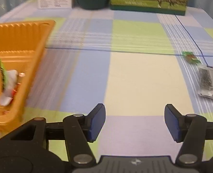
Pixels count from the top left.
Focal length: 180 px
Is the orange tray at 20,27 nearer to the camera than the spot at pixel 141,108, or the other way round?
The spot at pixel 141,108
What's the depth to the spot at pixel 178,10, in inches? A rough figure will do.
22 in
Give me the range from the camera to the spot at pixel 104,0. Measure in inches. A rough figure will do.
22 in
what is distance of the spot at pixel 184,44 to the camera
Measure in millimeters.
412 mm
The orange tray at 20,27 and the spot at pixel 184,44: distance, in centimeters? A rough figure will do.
40 cm
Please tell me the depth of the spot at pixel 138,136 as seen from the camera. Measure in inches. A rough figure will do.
9 in
